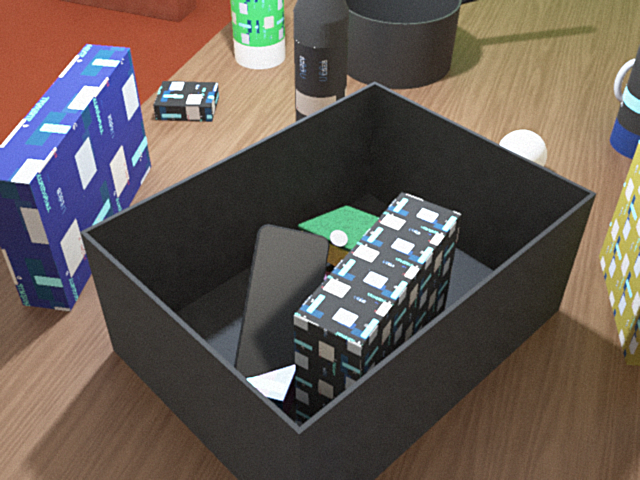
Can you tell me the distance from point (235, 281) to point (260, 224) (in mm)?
74

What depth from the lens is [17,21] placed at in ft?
9.10

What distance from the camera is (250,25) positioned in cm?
120.5

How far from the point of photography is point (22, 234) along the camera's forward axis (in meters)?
0.77

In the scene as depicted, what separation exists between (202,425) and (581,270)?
0.49 m

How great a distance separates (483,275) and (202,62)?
657 millimetres

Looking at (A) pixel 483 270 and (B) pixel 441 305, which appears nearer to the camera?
(B) pixel 441 305

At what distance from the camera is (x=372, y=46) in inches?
45.97

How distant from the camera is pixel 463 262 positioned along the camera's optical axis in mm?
899

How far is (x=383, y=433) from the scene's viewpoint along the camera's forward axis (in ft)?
2.10

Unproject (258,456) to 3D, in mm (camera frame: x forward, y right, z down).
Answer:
(611, -51, 179)

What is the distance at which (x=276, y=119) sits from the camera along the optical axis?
1140 millimetres

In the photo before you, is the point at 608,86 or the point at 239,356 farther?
the point at 608,86

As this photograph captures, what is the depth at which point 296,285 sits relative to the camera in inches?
29.41

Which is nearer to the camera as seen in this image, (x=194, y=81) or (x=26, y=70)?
(x=194, y=81)

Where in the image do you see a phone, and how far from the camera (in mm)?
(278, 297), 740 mm

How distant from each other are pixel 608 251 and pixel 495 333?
24.1 cm

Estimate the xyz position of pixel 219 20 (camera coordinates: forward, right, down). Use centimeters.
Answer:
(278.8, -37.9, -82.8)
